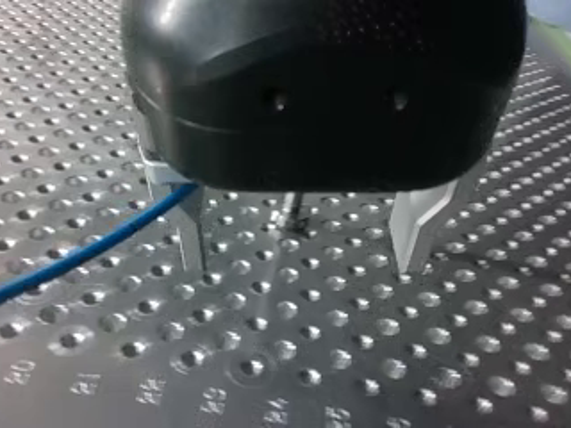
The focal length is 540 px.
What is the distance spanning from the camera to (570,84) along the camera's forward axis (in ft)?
1.66

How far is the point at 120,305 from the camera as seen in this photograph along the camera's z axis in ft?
0.63

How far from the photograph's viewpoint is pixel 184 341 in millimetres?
184

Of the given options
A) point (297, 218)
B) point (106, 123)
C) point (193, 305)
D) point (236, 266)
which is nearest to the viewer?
point (193, 305)

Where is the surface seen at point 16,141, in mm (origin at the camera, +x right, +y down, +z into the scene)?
(-132, -35, 263)

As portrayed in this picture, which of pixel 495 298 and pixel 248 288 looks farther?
pixel 495 298

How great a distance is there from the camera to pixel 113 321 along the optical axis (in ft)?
0.60

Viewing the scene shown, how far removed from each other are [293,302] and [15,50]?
26.7 cm

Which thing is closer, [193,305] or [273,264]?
[193,305]

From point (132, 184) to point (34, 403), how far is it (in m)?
0.12

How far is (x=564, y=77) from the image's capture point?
0.52 metres

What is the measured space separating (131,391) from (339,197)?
0.15 meters

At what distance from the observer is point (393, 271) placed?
0.775ft

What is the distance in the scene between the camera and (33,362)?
16.5 centimetres

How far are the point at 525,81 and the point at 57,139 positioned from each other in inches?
15.79

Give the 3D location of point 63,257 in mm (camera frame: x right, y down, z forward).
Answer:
(-85, 17, 204)

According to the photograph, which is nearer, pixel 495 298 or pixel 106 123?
pixel 495 298

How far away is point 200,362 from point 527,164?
260mm

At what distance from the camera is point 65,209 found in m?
0.23

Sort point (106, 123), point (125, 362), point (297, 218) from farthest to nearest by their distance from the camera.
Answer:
point (106, 123), point (297, 218), point (125, 362)

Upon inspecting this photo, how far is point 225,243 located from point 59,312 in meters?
0.07

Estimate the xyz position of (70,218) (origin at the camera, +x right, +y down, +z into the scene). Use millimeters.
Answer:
(-90, 2, 225)

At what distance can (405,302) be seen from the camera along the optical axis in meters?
0.22
